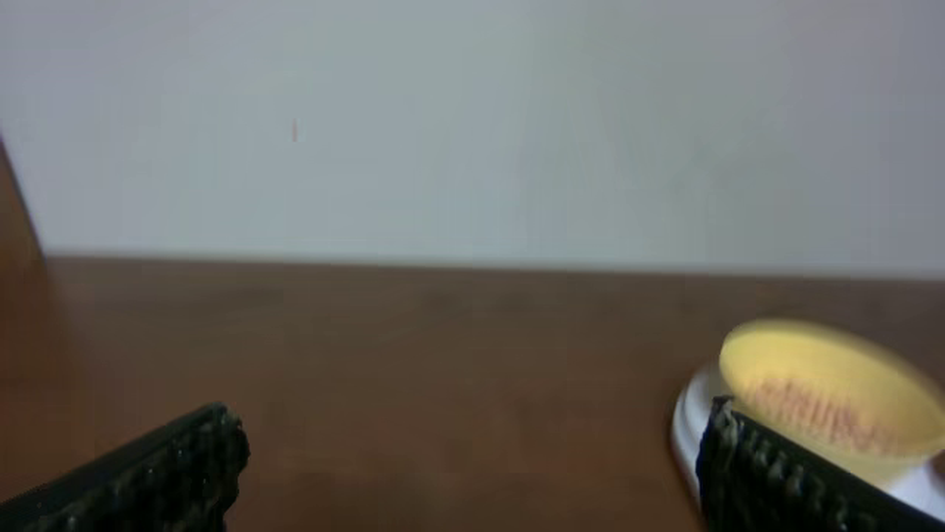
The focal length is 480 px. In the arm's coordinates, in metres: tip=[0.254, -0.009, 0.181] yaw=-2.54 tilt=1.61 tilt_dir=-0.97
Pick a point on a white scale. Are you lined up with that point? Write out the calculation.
White scale: pixel (917, 488)
Going straight down, the gripper lands: below the image
Error right in the image ≈ 0.281 m
Error up in the image ≈ 0.144 m
Image right, in the arm's axes = (cos(yaw), sin(yaw)) = (cos(-2.54), sin(-2.54)) = (-0.824, -0.566)
Image up, in the arm's axes = (-sin(yaw), cos(yaw)) = (0.566, -0.824)
Move = error right · image right + error up · image up = 0.281 · (-0.824, -0.566) + 0.144 · (0.566, -0.824) = (-0.150, -0.278) m
Goal = tip + move = (0.254, -0.009) + (-0.150, -0.278) = (0.104, -0.287) m
Length of the move = √((-0.150)² + (-0.278)²) = 0.316 m
Lined up (within 0.02 m)? 0.316 ≥ 0.02, so no
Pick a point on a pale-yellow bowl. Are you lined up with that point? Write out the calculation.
Pale-yellow bowl: pixel (778, 349)
Going straight down, the gripper lands: below the image
Error right in the image ≈ 0.227 m
Error up in the image ≈ 0.224 m
Image right, in the arm's axes = (cos(yaw), sin(yaw)) = (cos(-2.54), sin(-2.54)) = (-0.824, -0.566)
Image up, in the arm's axes = (-sin(yaw), cos(yaw)) = (0.566, -0.824)
Move = error right · image right + error up · image up = 0.227 · (-0.824, -0.566) + 0.224 · (0.566, -0.824) = (-0.060, -0.313) m
Goal = tip + move = (0.254, -0.009) + (-0.060, -0.313) = (0.194, -0.322) m
Length of the move = √((-0.060)² + (-0.313)²) = 0.319 m
Lined up (within 0.02 m)? 0.319 ≥ 0.02, so no
